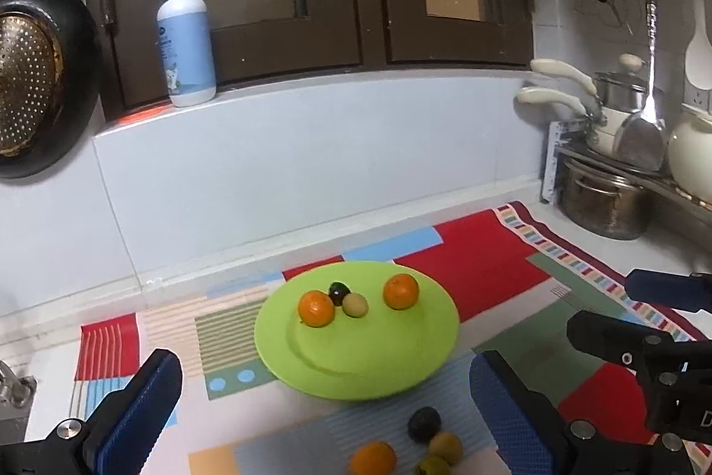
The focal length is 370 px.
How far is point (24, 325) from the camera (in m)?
0.377
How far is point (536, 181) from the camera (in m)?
0.618
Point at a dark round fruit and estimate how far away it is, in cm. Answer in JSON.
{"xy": [424, 422], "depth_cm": 26.0}
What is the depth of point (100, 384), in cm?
33.4
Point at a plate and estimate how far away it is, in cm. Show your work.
Location: (374, 355)
Edge pixels: (254, 330), (457, 330)
Apparent size = 457 - 254 = 203 px
Real size ≈ 21.5 cm
Depth = focal length × real size / apparent size = 370 × 21.5 / 203 = 39.2 cm
